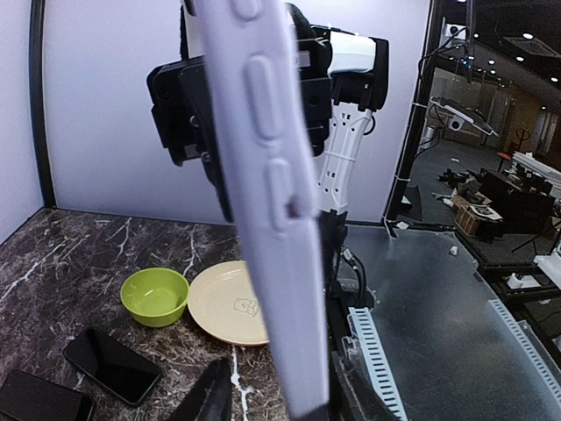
the surface at column 421, row 359 ↔ the surface at column 38, row 253 distance:
79.2 centimeters
true distance the surface at column 87, row 203 to the surface at column 87, row 19:
51.6 centimeters
depth order the surface at column 38, row 253 vs the surface at column 514, row 211 - farther:
the surface at column 514, row 211
farther one between the surface at column 421, row 359 and the surface at column 87, row 203:
the surface at column 87, row 203
lens-to-surface at column 397, row 224 distance:
84.1 centimeters
measured depth of the surface at column 118, row 116:
66.8 centimeters
